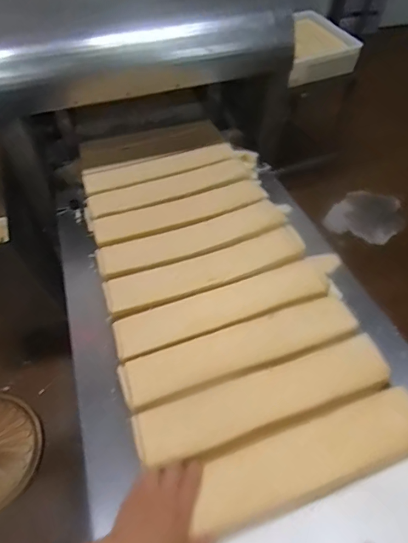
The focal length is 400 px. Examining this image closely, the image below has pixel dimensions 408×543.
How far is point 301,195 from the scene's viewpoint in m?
2.19

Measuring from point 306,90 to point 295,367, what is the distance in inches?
63.23

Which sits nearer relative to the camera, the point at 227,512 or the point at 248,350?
the point at 227,512

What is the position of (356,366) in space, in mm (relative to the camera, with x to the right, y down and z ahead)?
(219, 136, 574)

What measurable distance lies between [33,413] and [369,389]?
4.210ft

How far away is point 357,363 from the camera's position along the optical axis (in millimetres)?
576

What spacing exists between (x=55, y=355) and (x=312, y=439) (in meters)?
1.39

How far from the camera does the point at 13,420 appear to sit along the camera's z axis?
144.9 cm

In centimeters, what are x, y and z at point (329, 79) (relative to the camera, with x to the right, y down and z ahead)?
(55.9, -85.5, 177.8)

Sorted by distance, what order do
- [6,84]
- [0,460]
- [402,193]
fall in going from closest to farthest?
[6,84] → [0,460] → [402,193]

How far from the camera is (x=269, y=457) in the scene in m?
0.51

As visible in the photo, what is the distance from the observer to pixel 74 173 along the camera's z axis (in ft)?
3.30

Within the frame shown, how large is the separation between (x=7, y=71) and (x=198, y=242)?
1.608 ft

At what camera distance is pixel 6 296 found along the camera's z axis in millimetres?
1515

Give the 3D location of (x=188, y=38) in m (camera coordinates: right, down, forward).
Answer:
(-0.032, -0.483, 0.828)

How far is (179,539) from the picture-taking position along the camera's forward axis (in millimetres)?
422

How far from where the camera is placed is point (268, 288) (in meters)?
0.69

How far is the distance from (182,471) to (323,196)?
6.414 feet

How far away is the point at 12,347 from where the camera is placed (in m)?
1.61

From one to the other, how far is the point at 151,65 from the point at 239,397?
66.7cm

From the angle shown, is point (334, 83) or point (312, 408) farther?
point (334, 83)

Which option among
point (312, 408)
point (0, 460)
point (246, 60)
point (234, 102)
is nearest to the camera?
point (312, 408)
